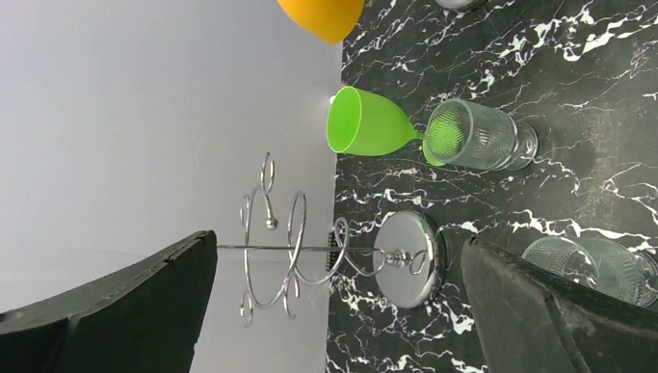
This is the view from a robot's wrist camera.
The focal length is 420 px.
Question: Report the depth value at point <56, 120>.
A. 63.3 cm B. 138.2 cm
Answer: A

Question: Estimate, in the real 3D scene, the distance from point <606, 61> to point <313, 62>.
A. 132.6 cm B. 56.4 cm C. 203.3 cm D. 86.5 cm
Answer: B

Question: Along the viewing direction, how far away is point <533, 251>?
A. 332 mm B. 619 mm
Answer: A

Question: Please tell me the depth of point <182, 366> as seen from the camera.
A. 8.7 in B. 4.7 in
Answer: B

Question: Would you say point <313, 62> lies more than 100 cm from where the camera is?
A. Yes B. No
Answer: B

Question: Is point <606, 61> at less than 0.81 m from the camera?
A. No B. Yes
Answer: B

